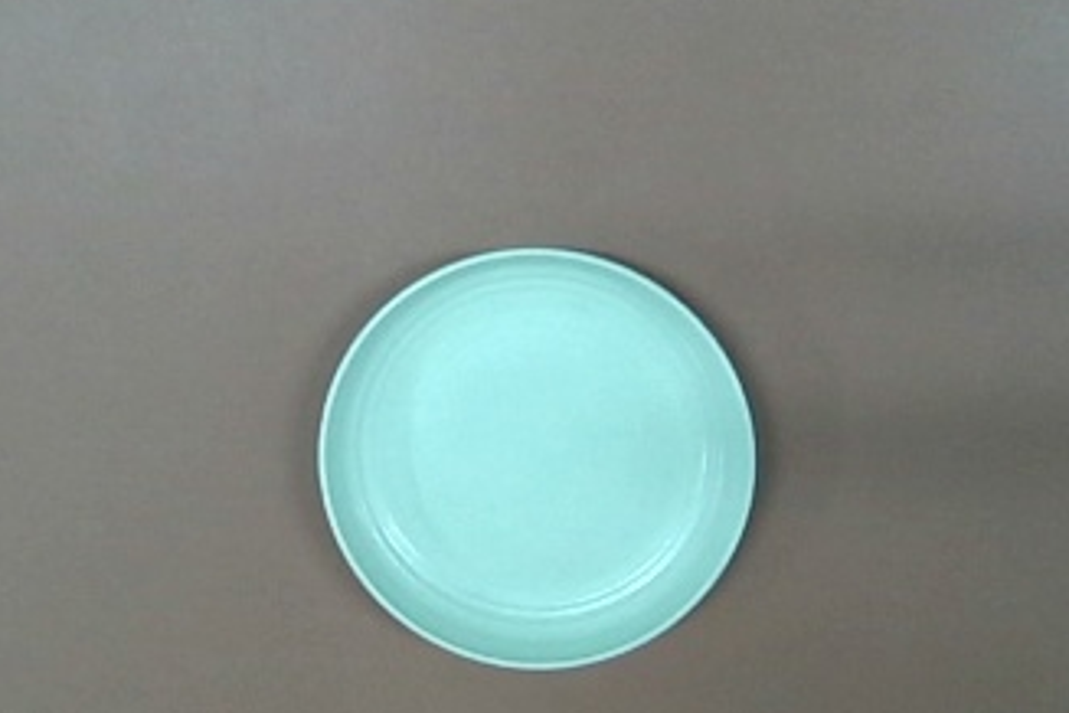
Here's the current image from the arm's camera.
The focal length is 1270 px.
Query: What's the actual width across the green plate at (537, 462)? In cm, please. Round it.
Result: Somewhere near 20 centimeters.
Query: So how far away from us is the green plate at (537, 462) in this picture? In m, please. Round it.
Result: Close to 0.60 meters.
